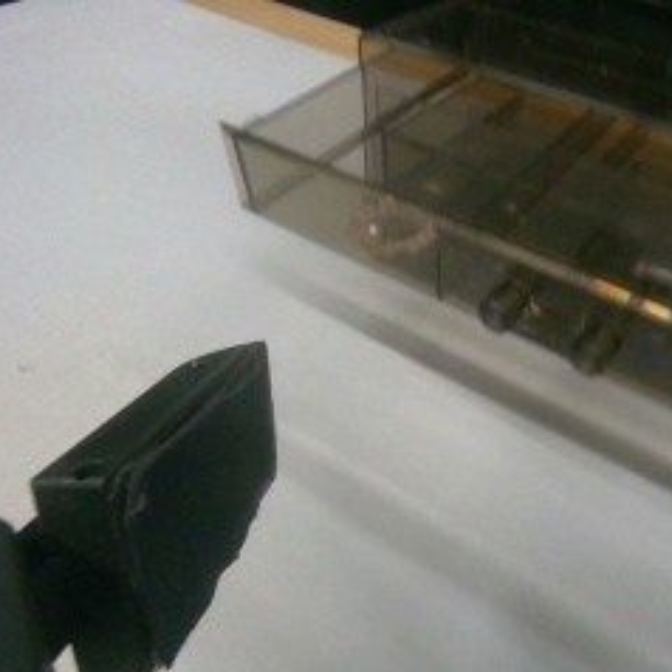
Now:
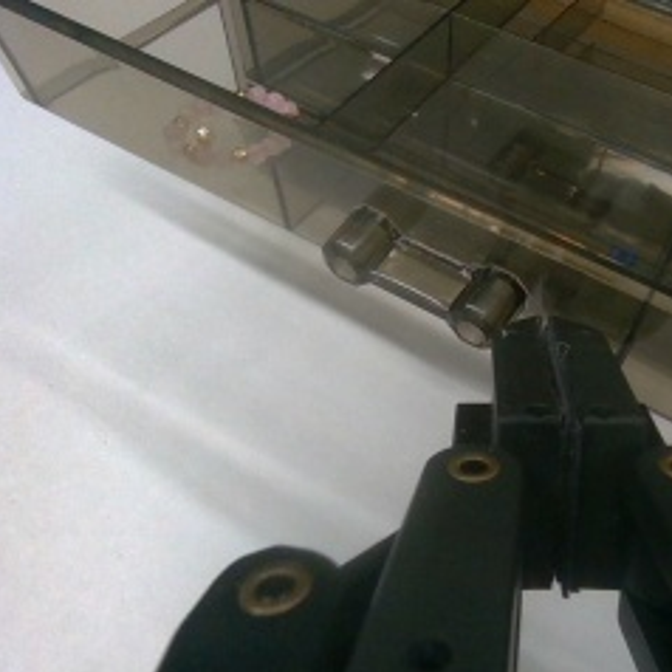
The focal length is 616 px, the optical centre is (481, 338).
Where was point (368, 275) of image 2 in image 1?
[511, 324]
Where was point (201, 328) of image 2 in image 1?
[334, 387]
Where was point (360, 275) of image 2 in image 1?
[505, 324]
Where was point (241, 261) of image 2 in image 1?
[361, 334]
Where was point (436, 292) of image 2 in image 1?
[556, 339]
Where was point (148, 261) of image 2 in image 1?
[287, 334]
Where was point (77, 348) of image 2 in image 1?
hidden
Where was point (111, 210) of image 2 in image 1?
[256, 295]
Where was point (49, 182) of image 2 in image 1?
[206, 274]
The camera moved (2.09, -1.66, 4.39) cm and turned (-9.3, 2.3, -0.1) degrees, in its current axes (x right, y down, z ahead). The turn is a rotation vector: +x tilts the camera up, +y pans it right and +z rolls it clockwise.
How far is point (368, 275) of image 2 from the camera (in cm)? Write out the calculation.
Match in image 1: (511, 324)
Lens distortion: small
Corrected for the turn = (511, 324) rotated by (9.3, -2.3, 0.1) degrees = (487, 223)
Disparity in x = 487 − 368 = 119 px
Pixels from centre = 487 − 481 = 6 px
Depth = (focal length × move right − pixels from centre × move ahead) / disparity = (616 × 2.09 − 6 × 4.39) / 119 = (1287.44 − 26.34) / 119 = 1261.1 / 119 = 10.6 cm
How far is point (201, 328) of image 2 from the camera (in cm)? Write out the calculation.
Match in image 1: (334, 387)
Lens distortion: small
Corrected for the turn = (334, 387) rotated by (9.3, -2.3, 0.1) degrees = (307, 286)
Disparity in x = 307 − 201 = 106 px
Pixels from centre = 307 − 481 = -174 px
Depth = (focal length × move right − pixels from centre × move ahead) / disparity = (616 × 2.09 − (-174) × 4.39) / 106 = (1287.44 − (-763.86)) / 106 = 2051.3 / 106 = 19.4 cm
